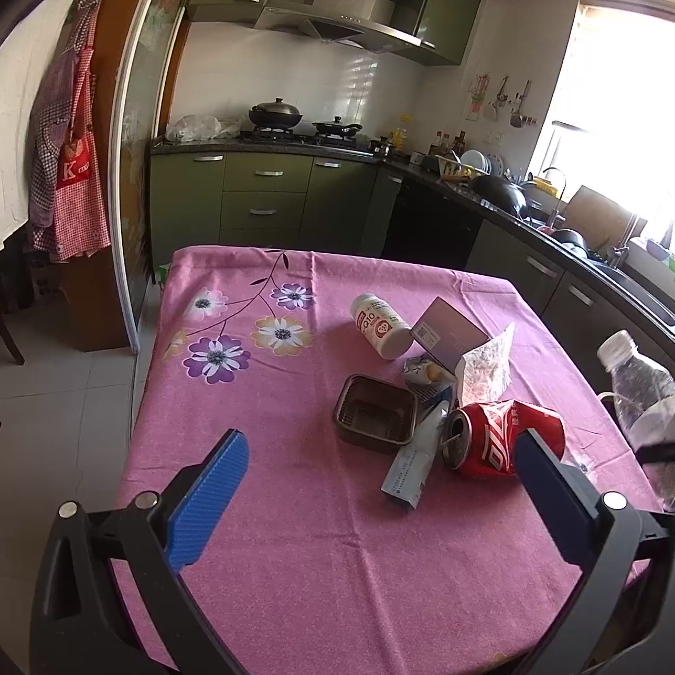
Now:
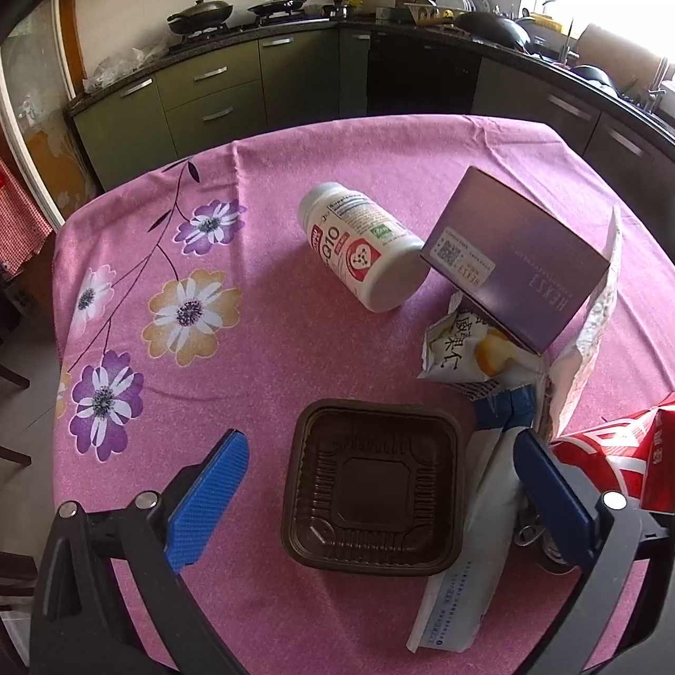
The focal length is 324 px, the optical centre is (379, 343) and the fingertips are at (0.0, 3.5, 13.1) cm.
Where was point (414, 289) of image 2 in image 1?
[404, 351]
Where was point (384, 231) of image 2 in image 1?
[395, 319]
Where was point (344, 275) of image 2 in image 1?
[372, 336]
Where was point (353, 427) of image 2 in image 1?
[368, 392]
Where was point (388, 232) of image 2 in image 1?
[397, 320]
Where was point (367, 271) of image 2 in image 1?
[384, 334]
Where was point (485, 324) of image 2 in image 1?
[432, 361]
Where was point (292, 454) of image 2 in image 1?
[341, 393]
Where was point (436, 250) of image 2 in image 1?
[416, 331]
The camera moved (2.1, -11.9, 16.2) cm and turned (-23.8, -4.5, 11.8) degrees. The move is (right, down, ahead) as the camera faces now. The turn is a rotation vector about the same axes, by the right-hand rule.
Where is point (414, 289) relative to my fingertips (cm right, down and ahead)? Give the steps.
In image 1: (404, 351)
Lens distortion: small
With the camera's turn undone = (404, 351) rotated by (23.8, 4.5, -11.8) degrees = (420, 201)
Disparity in y = 201 - 289 = -88 px
Pixels from centre = 201 - 343 = -142 px
Depth = (focal length * move down - pixels from centre * move ahead) / disparity = (324 * (-11.9) - (-142) * 16.2) / (-88) = (-3855.6 - (-2300.4)) / (-88) = -1555.2 / (-88) = 17.7 cm
Right of the camera = (x - centre x) * depth / focal length = (414 - 379) * 17.7 / 324 = 1.9 cm
Down from the camera = (y - centre y) * depth / focal length = (289 - 343) * 17.7 / 324 = -2.9 cm
From the fingertips = (right, down, depth) - fingertips = (1.9, -2.9, 17.7) - (0.0, 3.5, 13.1) = (1.9, -6.4, 4.6) cm
Is that point where the fingertips would close? no
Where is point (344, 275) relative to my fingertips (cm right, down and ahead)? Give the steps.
In image 1: (372, 336)
Lens distortion: small
With the camera's turn undone = (372, 336) rotated by (23.8, 4.5, -11.8) degrees = (382, 192)
Disparity in y = 192 - 275 = -83 px
Pixels from centre = 192 - 343 = -151 px
Depth = (focal length * move down - pixels from centre * move ahead) / disparity = (324 * (-11.9) - (-151) * 16.2) / (-83) = (-3855.6 - (-2446.2)) / (-83) = -1409.4 / (-83) = 17.0 cm
Right of the camera = (x - centre x) * depth / focal length = (344 - 379) * 17.0 / 324 = -1.8 cm
Down from the camera = (y - centre y) * depth / focal length = (275 - 343) * 17.0 / 324 = -3.6 cm
From the fingertips = (right, down, depth) - fingertips = (-1.8, -3.6, 17.0) - (0.0, 3.5, 13.1) = (-1.8, -7.1, 3.9) cm
Is that point where the fingertips would close? no
